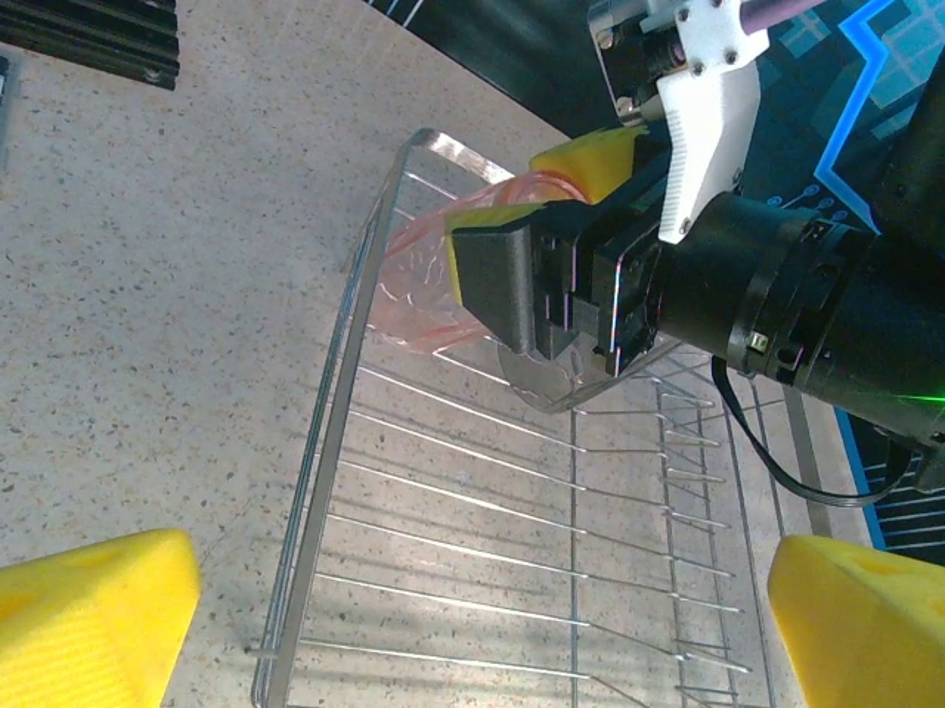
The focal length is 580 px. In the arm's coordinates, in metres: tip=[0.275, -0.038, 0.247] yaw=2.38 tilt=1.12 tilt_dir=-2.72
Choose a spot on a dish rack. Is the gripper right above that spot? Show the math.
Dish rack: pixel (488, 552)
Going straight down, the gripper lands at: (165, 629)
Error right in the picture: about 0.184 m
Error up in the picture: about 0.055 m
Picture right, in the arm's axes = (cos(yaw), sin(yaw)) = (cos(2.38), sin(2.38)) = (-0.724, 0.690)
Picture up, in the arm's axes = (-sin(yaw), cos(yaw)) = (-0.690, -0.724)
Move = error right * picture right + error up * picture up = 0.184 * (-0.724, 0.690) + 0.055 * (-0.690, -0.724) = (-0.171, 0.087) m
Target = tip + move = (0.275, -0.038) + (-0.171, 0.087) = (0.104, 0.049) m
Distance to move = sqrt((-0.171)^2 + 0.087^2) = 0.192 m
Lined up (within 0.02 m)? 0.192 >= 0.02, so no
